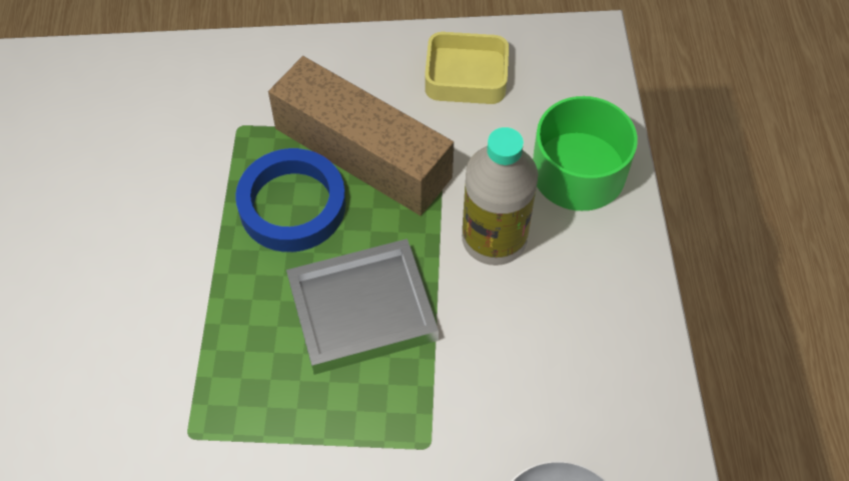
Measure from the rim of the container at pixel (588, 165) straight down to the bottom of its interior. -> Approximately 5.6 centimetres
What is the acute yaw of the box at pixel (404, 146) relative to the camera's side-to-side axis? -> Approximately 35 degrees
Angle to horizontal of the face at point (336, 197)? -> Approximately 1 degree
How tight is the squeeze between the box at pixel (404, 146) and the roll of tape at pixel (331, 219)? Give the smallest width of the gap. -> Approximately 1.0 centimetres
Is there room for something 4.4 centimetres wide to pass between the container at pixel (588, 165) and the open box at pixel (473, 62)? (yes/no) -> Yes
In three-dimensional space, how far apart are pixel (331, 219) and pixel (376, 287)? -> Approximately 7.8 centimetres
